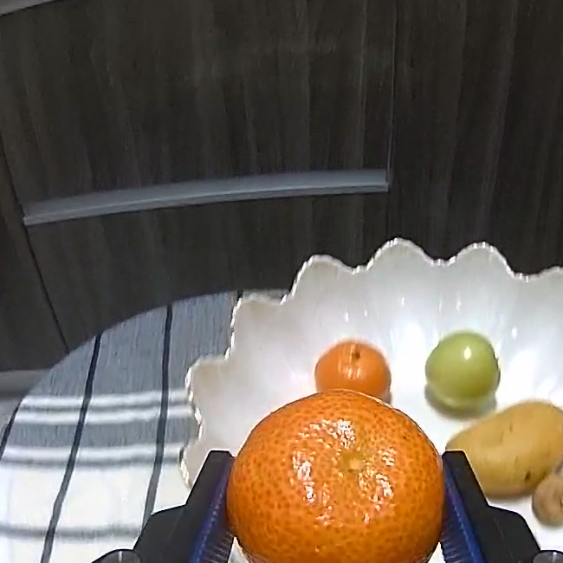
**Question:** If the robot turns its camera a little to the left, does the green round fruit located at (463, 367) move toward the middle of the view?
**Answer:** no

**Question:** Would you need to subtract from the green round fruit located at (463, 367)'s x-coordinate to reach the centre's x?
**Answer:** yes

